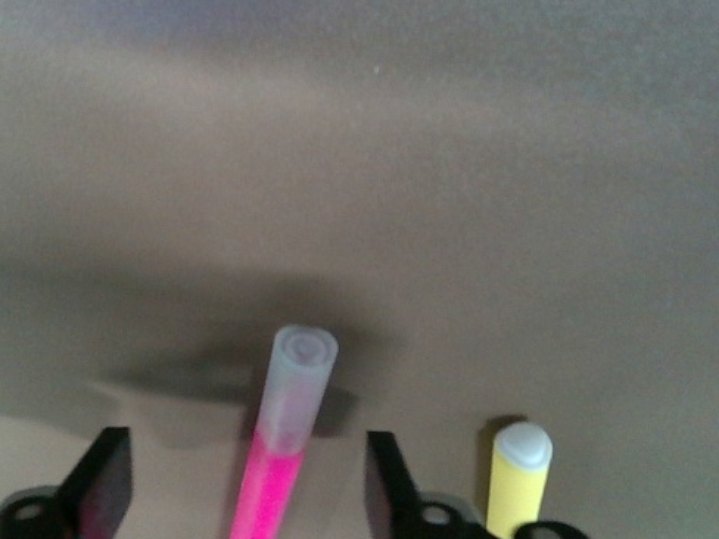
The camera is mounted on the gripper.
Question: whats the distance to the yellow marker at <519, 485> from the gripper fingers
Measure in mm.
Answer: About 79 mm.

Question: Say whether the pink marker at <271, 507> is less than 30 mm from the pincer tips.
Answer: Yep.

